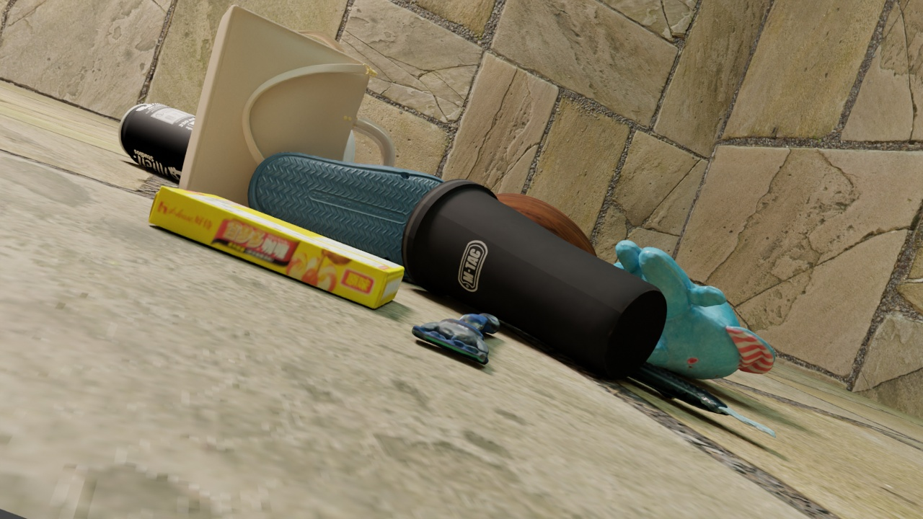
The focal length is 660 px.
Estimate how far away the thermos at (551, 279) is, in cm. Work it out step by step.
Opposite edges: (410, 214), (659, 338)
True size across the line of sight ≈ 22.3 cm
Apparent size = √((659 − 410)² + (338 − 214)²) = 278 px
Distance = focal length × true size ÷ apparent size = 660 × 22.3 ÷ 278 = 52.9 cm
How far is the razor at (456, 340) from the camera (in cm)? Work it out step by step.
Opposite edges: (412, 327), (488, 359)
True size across the line of sight ≈ 5.1 cm
Apparent size = √((488 − 412)² + (359 − 327)²) = 82 px
Distance = focal length × true size ÷ apparent size = 660 × 5.1 ÷ 82 = 41.0 cm
